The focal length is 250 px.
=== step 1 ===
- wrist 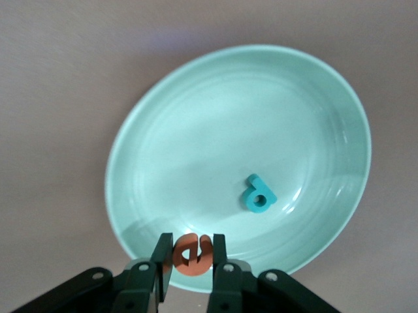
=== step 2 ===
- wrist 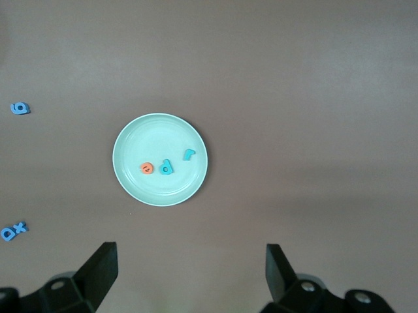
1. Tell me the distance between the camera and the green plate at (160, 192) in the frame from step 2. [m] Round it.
0.56
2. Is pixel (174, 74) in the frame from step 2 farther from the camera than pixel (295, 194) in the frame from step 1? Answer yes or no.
Yes
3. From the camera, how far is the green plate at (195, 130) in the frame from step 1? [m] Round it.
0.18
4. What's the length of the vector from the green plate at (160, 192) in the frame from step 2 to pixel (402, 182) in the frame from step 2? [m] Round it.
0.53
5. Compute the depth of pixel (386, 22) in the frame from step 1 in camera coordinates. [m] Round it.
0.19
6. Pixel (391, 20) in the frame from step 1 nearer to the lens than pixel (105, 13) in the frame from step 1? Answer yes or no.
No
